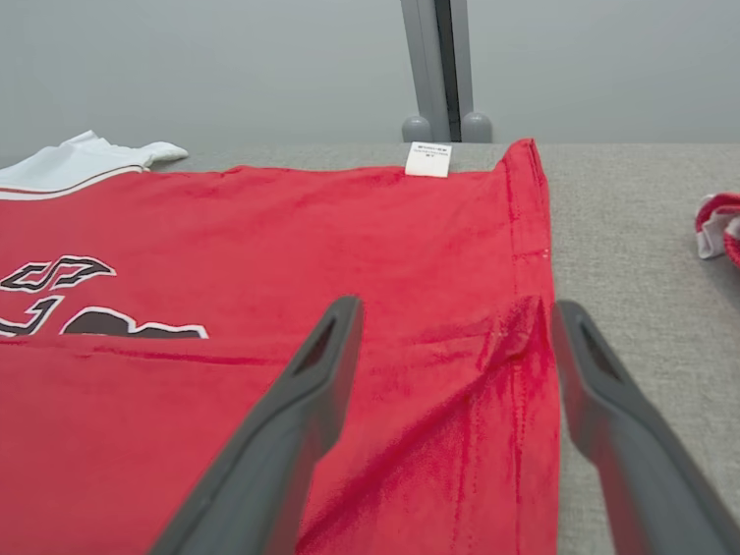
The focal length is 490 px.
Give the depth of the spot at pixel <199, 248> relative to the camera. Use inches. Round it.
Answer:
11
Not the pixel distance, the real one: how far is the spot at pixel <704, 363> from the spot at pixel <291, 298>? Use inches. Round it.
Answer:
7
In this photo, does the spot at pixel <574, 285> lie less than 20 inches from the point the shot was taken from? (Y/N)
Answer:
Y.
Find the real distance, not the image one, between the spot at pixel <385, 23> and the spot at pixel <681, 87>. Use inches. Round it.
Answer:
14
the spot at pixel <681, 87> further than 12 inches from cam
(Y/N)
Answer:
Y.
